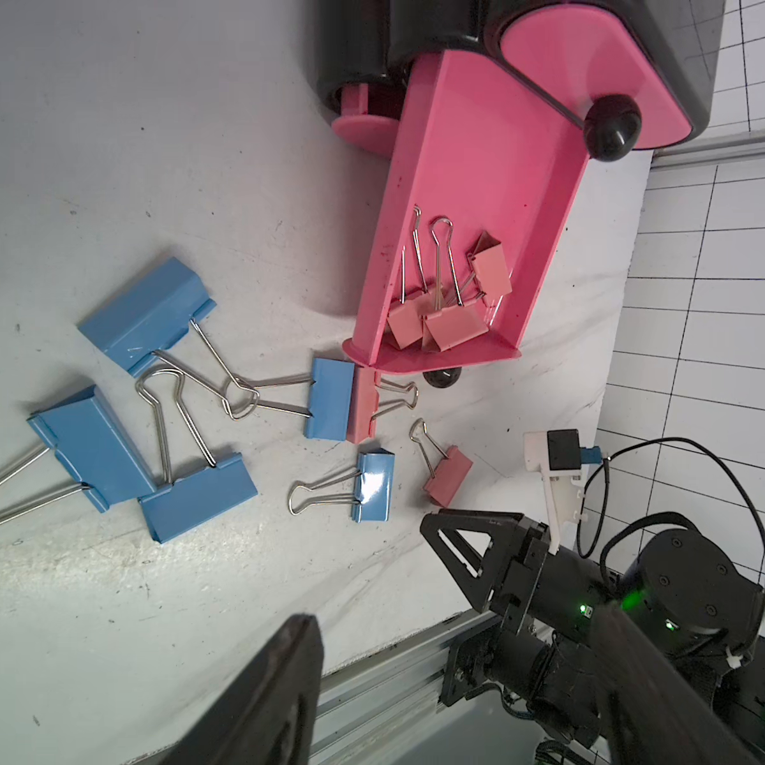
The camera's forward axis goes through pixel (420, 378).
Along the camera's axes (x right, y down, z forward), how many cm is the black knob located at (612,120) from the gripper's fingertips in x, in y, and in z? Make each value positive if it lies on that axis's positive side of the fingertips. (9.0, -17.9, 12.9)
